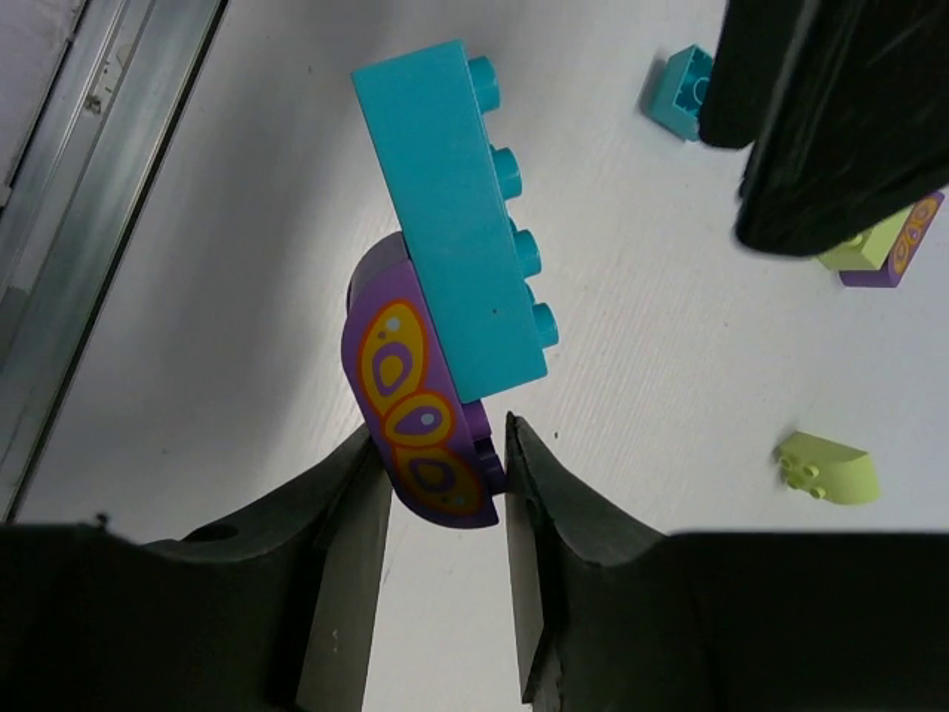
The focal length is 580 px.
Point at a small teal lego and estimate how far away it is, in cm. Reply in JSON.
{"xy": [423, 100], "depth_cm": 9.5}
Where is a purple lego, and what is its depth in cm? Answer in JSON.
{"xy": [433, 441], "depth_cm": 11.9}
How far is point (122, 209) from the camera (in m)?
0.228
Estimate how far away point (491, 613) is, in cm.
31.1
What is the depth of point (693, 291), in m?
0.326
